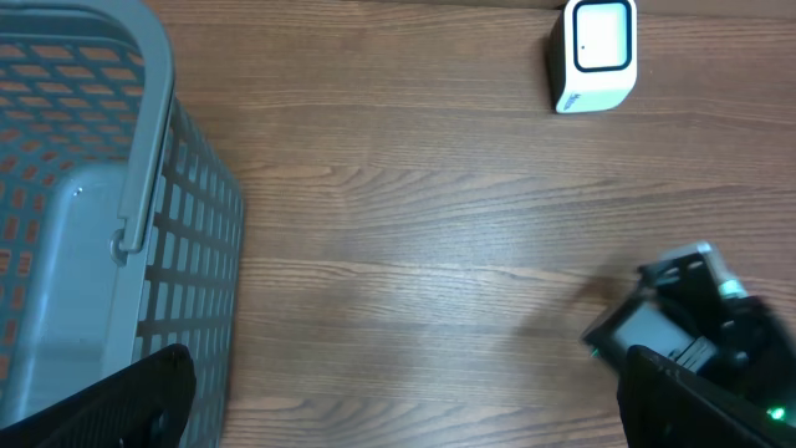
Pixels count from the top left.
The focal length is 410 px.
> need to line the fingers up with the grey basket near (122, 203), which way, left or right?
left
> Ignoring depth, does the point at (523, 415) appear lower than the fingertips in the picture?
yes
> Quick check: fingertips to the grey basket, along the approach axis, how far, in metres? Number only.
0.133
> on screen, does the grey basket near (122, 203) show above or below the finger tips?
above
